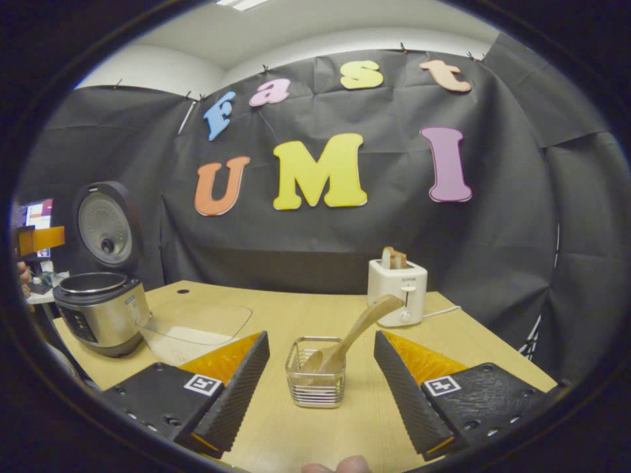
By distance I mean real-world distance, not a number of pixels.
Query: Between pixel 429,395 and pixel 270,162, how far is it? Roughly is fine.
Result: Approximately 0.93 meters
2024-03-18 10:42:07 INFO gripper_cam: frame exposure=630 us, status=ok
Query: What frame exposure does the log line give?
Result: The frame exposure is 630 us.
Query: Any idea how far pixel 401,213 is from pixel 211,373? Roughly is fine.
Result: Approximately 0.70 meters
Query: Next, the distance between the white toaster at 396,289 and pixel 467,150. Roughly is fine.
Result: Approximately 0.62 meters
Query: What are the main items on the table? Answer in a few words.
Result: Cooker, clear lid or sheet, wire basket, wooden utensil, toaster
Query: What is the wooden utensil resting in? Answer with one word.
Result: Basket
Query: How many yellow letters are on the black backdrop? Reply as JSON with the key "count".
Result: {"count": 2}
